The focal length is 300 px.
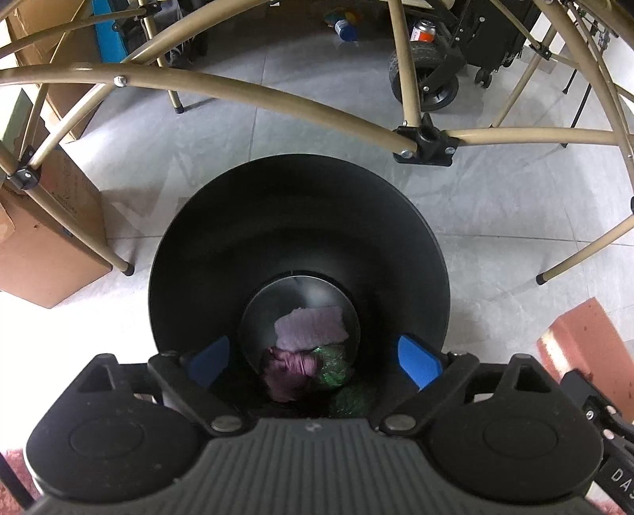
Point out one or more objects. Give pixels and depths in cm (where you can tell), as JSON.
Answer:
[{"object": "grey tiled floor", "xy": [495, 246], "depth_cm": 52.1}, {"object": "round bin", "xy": [301, 222], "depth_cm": 32.2}, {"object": "pale lilac sponge", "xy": [311, 327], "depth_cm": 41.1}, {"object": "green crinkled wrapper", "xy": [335, 367], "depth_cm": 37.8}, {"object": "pink sponge", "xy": [583, 345]}]

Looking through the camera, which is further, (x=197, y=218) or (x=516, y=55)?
(x=516, y=55)

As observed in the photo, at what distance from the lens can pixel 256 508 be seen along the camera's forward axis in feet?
0.117

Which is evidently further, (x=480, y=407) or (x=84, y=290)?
(x=84, y=290)

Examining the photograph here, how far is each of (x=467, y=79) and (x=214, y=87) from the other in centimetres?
95.3

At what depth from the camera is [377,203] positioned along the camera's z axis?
24.8cm

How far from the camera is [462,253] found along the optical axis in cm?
51.1

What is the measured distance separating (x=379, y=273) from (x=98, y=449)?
305 millimetres

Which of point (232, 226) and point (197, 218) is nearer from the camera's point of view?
point (197, 218)

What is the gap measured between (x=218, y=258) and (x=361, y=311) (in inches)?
8.95

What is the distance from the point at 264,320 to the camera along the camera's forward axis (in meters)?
0.449

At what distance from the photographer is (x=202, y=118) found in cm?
60.5

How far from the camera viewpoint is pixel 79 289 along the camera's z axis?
1.465 feet

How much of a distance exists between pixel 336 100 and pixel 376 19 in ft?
1.725

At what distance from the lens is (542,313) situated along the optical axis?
18.69 inches

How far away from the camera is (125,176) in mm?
543

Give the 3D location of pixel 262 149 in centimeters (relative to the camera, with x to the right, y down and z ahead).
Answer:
(-11.0, -23.6, 57.2)

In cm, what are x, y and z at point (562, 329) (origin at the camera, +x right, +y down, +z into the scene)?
(15.2, 4.0, 13.1)
